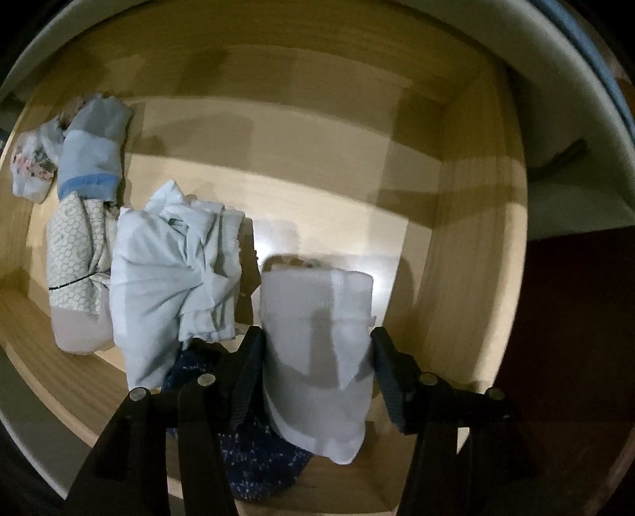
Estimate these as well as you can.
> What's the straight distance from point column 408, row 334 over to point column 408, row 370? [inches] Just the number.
2.7
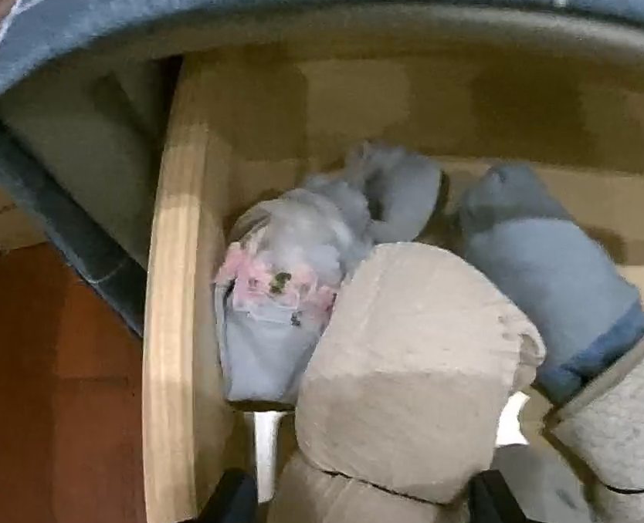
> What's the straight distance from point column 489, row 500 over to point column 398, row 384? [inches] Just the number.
1.5
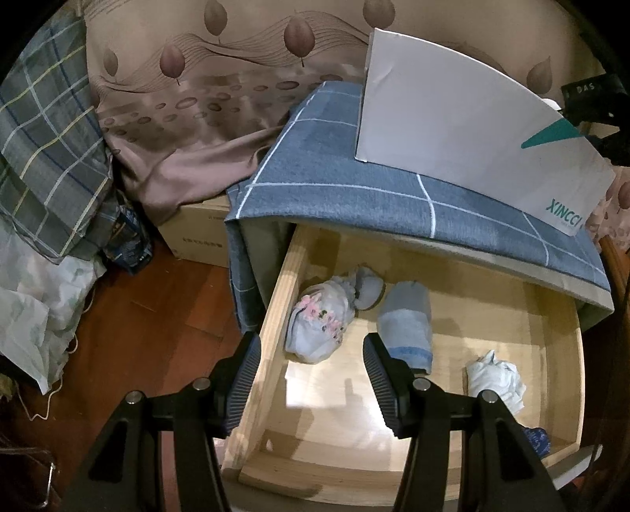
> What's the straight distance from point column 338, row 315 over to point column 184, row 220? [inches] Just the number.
17.4
